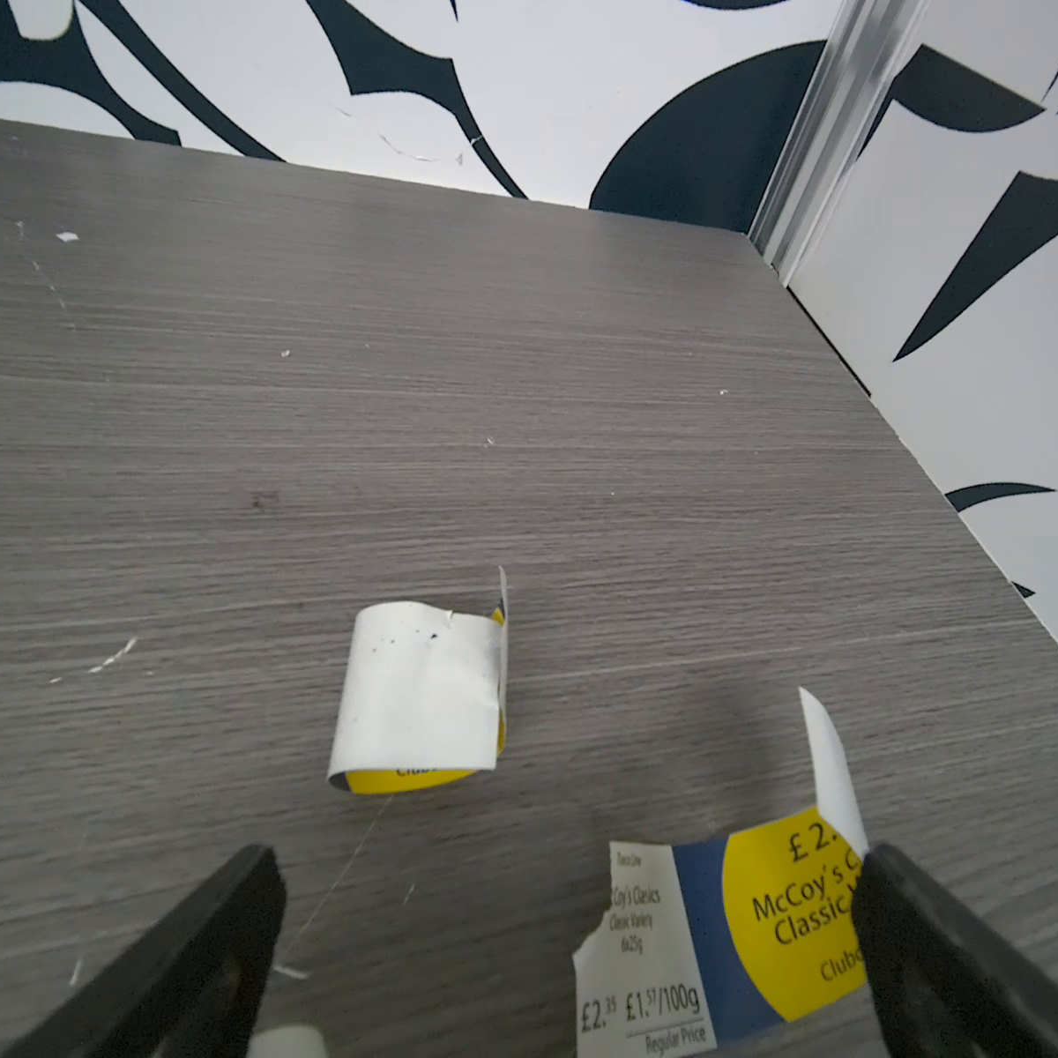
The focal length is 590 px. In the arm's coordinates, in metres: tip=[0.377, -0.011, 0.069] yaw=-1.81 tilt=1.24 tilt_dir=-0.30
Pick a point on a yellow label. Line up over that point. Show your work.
Yellow label: pixel (789, 861)
Spot straight below the gripper: (538, 953)
Offset right in the picture: about 0.062 m
Offset up in the picture: about 0.019 m
Picture right, in the arm's axes = (cos(yaw), sin(yaw)) = (cos(-1.81), sin(-1.81)) = (-0.237, -0.972)
Picture up, in the arm's axes = (-sin(yaw), cos(yaw)) = (0.972, -0.237)
Move = offset right * picture right + offset up * picture up = 0.062 * (-0.237, -0.972) + 0.019 * (0.972, -0.237) = (0.004, -0.065) m
Target = tip + move = (0.377, -0.011) + (0.004, -0.065) = (0.381, -0.076) m
Distance to move = sqrt(0.004^2 + (-0.065)^2) = 0.065 m
Already lined up (within 0.02 m)? 0.065 >= 0.02, so no
